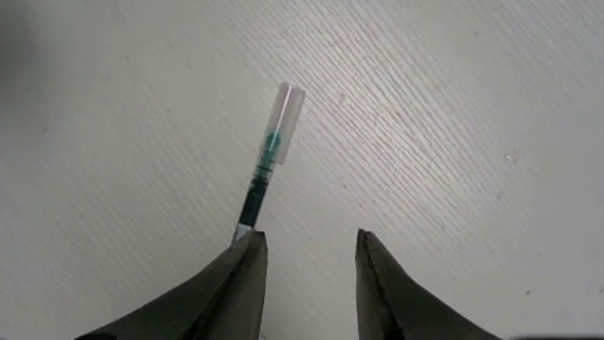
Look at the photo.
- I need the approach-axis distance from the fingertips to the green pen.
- 15.1 centimetres.
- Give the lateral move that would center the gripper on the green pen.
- Left: 2.1 centimetres.
